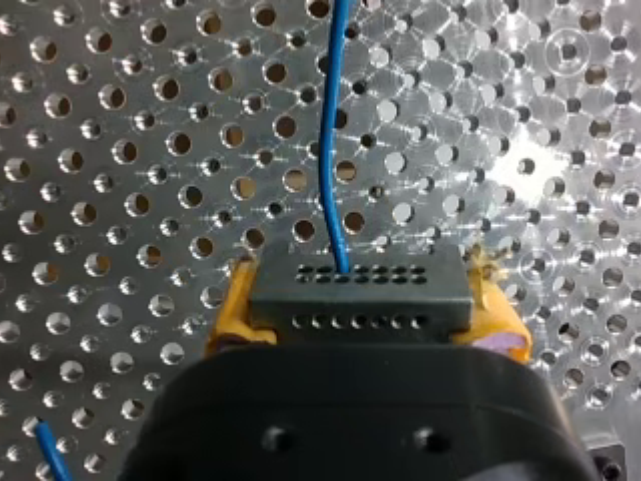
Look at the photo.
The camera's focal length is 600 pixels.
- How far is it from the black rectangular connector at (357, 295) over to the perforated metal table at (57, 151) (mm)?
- 165 millimetres
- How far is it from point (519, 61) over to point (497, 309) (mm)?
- 140 millimetres
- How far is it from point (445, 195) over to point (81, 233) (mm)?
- 142 millimetres
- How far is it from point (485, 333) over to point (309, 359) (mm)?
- 44 millimetres
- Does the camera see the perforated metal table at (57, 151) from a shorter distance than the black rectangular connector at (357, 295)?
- nope
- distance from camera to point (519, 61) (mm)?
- About 228 millimetres from the camera.
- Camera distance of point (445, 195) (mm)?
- Depth: 237 millimetres.
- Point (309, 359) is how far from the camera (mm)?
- Somewhere near 86 millimetres.
